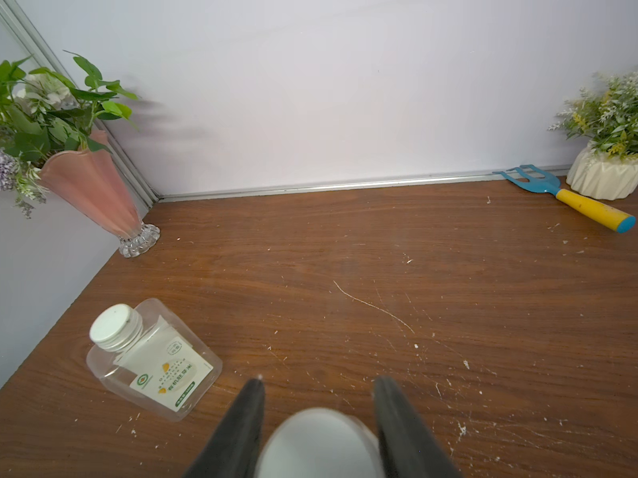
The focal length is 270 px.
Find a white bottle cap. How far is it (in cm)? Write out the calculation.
Location: (117, 326)
Opposite edges: (102, 312), (130, 343)
Apparent span = √((130 − 102)² + (343 − 312)²) = 42 px
Actual span ≈ 3.9 cm
Distance = focal length × actual span / apparent span = 270 × 3.9 / 42 = 25.1 cm
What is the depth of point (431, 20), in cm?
42.1
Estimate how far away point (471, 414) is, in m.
0.28
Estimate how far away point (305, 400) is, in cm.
32.6
